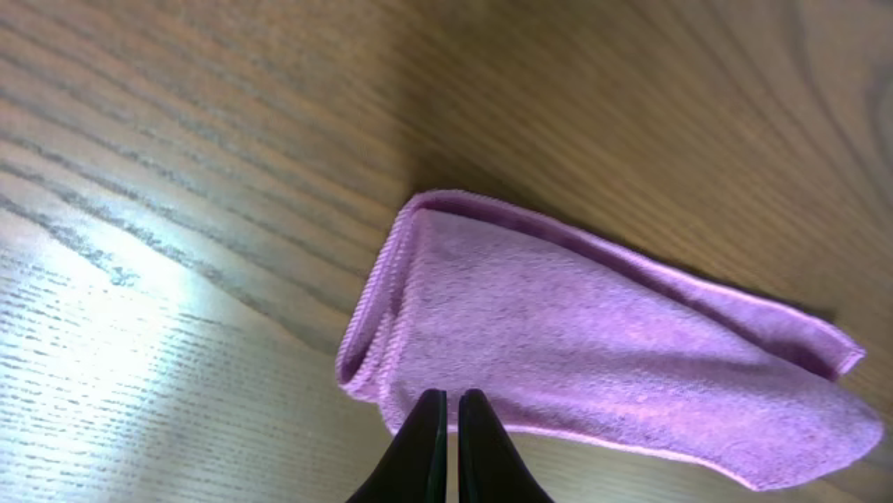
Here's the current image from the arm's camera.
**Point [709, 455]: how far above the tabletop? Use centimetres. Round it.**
It's 2cm up.

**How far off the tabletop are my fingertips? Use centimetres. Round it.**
The tips are 11cm up.

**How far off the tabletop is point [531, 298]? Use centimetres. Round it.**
Its height is 2cm.

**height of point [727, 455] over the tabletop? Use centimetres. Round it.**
Its height is 2cm.

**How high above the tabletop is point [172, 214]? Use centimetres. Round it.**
Its height is 0cm.

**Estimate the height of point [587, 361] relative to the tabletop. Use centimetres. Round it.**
Its height is 2cm.

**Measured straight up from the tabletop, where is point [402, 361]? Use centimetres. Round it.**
It's 2cm up.

